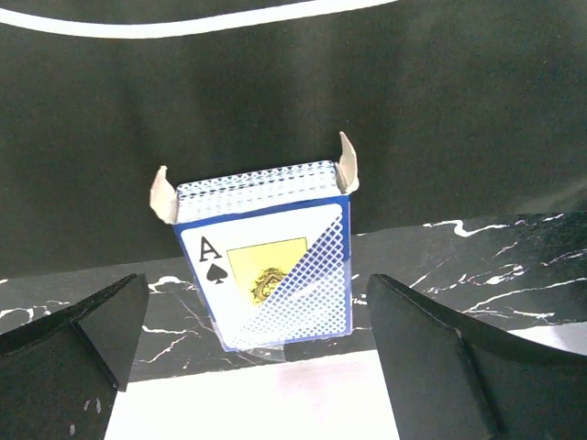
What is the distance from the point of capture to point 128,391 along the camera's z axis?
0.252 m

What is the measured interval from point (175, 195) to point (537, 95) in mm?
139

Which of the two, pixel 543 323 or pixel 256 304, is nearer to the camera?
pixel 256 304

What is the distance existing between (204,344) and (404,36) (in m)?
0.188

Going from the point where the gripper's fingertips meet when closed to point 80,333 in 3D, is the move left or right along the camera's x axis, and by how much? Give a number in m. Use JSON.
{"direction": "left", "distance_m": 0.037}

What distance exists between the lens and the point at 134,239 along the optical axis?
17.2 centimetres

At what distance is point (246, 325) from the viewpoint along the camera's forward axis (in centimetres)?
18.7

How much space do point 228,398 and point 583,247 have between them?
21.4 cm

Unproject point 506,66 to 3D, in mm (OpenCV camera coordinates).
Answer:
(73, -53, 142)

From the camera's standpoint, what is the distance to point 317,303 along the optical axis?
0.596 ft

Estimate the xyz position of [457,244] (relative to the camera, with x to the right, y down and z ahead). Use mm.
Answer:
(79, 12, 198)

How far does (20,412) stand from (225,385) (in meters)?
0.195

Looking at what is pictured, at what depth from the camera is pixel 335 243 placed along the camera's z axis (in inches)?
6.19

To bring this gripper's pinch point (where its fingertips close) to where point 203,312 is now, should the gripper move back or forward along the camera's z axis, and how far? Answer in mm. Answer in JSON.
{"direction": "forward", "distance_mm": 63}

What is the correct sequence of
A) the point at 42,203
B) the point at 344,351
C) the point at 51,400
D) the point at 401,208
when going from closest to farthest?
the point at 51,400, the point at 42,203, the point at 401,208, the point at 344,351

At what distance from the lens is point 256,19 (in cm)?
12.1

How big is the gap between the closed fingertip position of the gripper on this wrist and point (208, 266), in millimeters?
22

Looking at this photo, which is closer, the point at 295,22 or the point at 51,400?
the point at 51,400

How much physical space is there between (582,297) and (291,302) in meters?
0.178

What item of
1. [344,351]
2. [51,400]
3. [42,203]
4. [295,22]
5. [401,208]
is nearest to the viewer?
[51,400]

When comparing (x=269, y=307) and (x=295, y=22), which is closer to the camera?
(x=295, y=22)

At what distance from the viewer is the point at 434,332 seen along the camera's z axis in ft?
0.305

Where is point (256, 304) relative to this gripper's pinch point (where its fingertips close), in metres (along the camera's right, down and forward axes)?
(-0.003, 0.017, 0.029)

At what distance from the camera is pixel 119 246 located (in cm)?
17.3

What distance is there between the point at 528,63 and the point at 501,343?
10.8cm

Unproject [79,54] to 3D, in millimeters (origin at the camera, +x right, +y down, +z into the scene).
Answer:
(-68, -52, 120)

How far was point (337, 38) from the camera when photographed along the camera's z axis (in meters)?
0.129
